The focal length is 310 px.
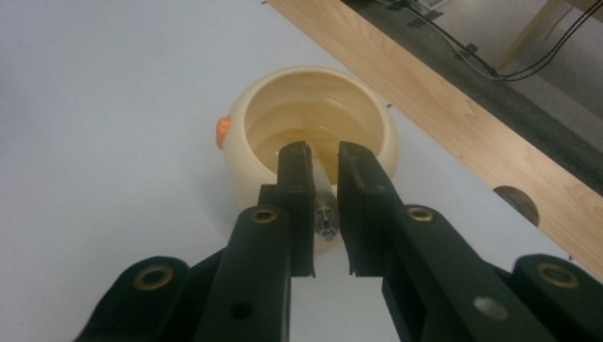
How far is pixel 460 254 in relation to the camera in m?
0.061

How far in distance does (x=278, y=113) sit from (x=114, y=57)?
212 millimetres

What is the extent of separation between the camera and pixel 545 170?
31.9 centimetres

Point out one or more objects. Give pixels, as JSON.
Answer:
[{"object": "cream cup", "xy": [313, 136]}]

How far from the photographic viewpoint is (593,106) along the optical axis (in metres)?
1.276

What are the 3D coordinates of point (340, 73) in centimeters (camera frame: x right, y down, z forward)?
(2.5, -6.1, 19.5)

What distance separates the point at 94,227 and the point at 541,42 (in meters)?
1.600

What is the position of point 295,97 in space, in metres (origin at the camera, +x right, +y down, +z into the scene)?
(-0.004, -0.050, 0.214)

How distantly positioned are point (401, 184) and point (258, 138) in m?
0.133

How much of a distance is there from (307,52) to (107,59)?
8.18 inches

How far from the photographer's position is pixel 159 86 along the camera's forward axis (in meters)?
0.302

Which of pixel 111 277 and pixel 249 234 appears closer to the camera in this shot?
pixel 249 234

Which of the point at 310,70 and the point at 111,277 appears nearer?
the point at 310,70

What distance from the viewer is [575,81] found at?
133.4cm

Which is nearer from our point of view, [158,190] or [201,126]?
[158,190]

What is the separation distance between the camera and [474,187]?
277 millimetres

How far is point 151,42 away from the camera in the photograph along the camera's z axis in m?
0.329

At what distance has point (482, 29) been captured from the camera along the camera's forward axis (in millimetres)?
1429
